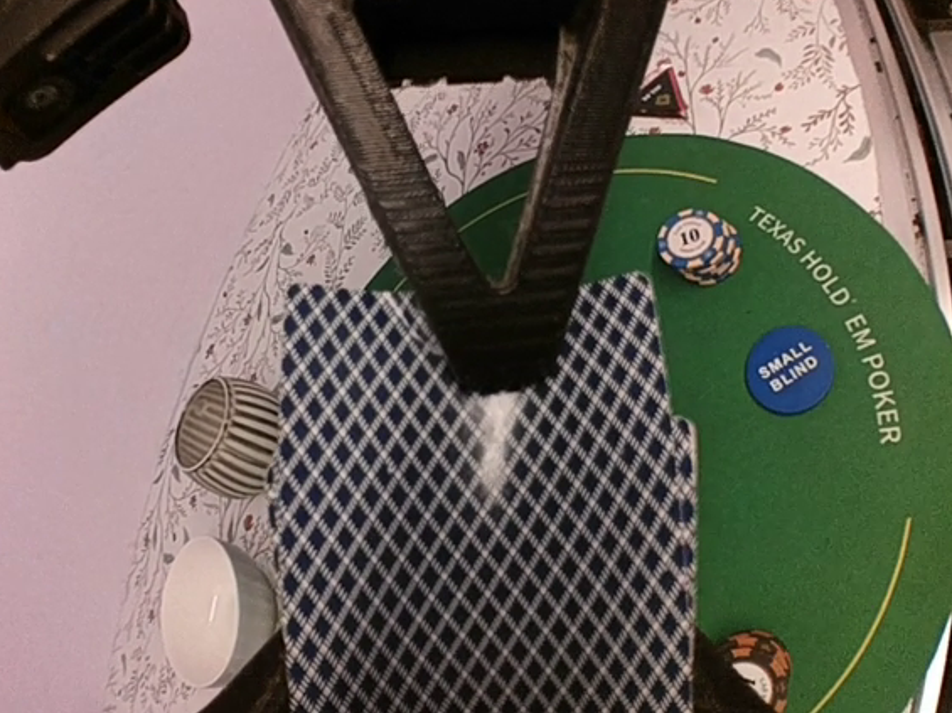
Operator: Is the blue button disc located on the left relative to the gripper in this image? Answer yes or no.
Robot: no
Operator: what depth is the blue button disc at
Tell me briefly.
Robot: The blue button disc sits 27.1 cm from the camera.
